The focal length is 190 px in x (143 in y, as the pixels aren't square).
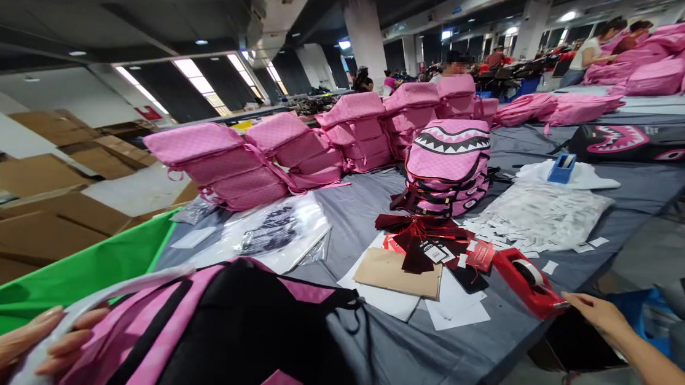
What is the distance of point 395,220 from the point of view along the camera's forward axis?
82.5cm

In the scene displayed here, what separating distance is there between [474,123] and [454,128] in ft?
0.305

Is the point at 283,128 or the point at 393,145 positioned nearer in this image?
the point at 283,128

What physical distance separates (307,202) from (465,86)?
1.471 m

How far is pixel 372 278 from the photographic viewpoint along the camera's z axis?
24.66 inches

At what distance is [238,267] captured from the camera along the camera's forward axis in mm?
358

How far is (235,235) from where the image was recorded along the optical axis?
1146 millimetres

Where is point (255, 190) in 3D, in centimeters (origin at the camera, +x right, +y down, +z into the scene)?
(-48.8, -1.6, 127.7)

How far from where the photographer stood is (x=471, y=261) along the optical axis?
552 mm

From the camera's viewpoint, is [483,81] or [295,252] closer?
[295,252]

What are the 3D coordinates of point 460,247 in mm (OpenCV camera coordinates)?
(409, 259, 602)

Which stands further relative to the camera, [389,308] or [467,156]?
[467,156]

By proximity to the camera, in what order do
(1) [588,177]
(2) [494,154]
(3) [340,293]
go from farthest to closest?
1. (2) [494,154]
2. (1) [588,177]
3. (3) [340,293]

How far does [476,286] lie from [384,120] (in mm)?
1268

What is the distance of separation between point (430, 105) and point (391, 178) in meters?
0.666

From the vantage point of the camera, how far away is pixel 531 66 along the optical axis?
3.934 meters

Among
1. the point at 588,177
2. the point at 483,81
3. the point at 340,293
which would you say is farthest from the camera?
the point at 483,81

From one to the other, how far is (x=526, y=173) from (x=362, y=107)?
1.008 meters

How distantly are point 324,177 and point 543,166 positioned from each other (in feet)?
4.178

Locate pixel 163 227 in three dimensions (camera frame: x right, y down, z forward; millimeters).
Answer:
(-1347, 362, 1859)

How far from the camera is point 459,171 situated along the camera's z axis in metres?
0.702

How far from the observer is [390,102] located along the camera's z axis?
1.124 meters

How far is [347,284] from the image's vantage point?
2.102ft
